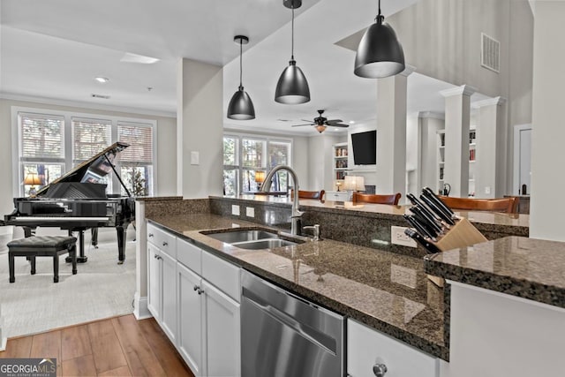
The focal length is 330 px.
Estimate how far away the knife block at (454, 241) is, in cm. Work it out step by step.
Edges: (475, 227), (427, 277)
Real size ≈ 21.7 cm
Size in pixels = √((475 − 427)² + (277 − 227)²) = 69 px
Distance = focal length × real size / size in pixels = 330 × 21.7 / 69 = 103.8 cm
